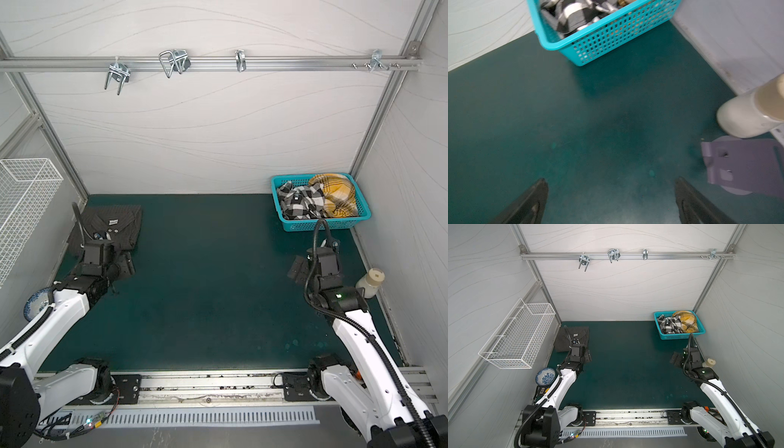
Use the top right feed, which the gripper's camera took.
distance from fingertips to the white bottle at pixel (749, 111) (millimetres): 231
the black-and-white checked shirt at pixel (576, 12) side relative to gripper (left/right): left
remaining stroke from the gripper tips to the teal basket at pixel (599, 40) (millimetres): 275
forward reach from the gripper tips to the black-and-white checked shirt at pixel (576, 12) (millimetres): 272
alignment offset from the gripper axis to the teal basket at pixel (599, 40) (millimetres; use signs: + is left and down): (15, -92)
